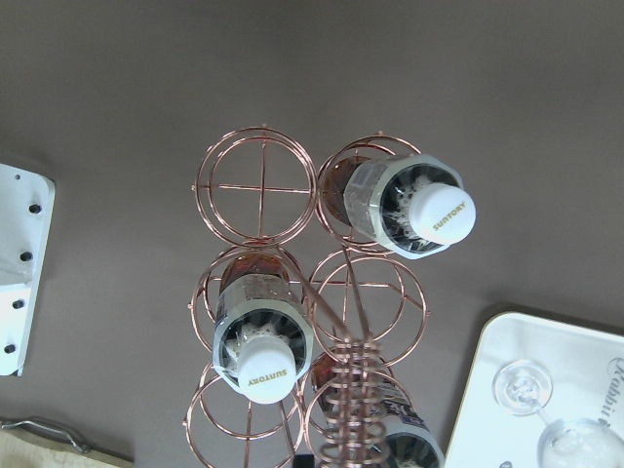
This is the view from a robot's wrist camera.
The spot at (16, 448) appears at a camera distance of 58.0 cm.
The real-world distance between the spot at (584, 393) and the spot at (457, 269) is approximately 21.6 cm.
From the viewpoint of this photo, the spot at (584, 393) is 53.8 cm away.
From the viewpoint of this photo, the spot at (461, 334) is 53.7 cm away.
